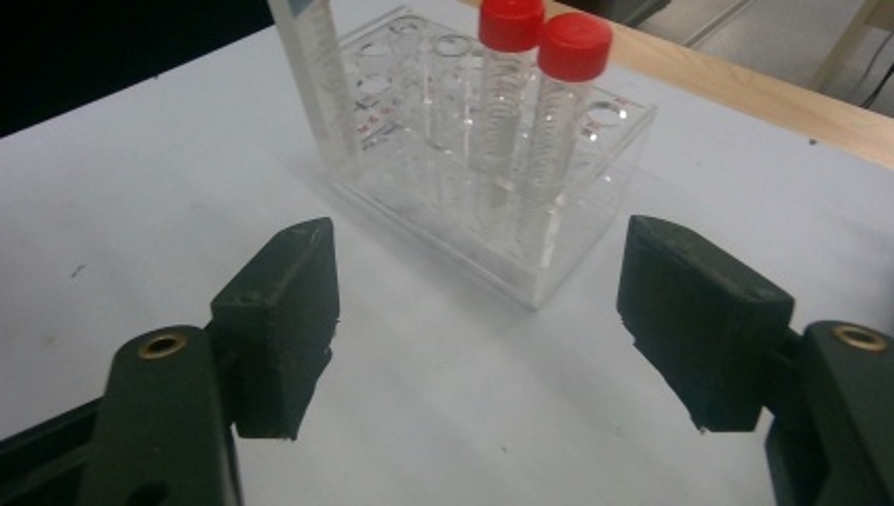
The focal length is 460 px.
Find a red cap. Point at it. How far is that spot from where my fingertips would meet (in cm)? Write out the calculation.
Where the fingertips would meet: pixel (482, 279), depth ≈ 11.2 cm
Red cap: pixel (576, 36), depth ≈ 13.1 cm
Ahead = object depth − fingertip depth = 13.1 − 11.2 = 1.9 cm
Right of the fingertips ≈ 2.9 cm
Down from the fingertips ≈ -6.8 cm
Distance = √(ahead² + right² + down²) = √(1.9² + 2.9² + (-6.8)²) = 7.6 cm
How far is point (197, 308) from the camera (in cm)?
22.4
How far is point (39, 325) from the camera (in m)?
0.219
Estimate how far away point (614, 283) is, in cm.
23.1
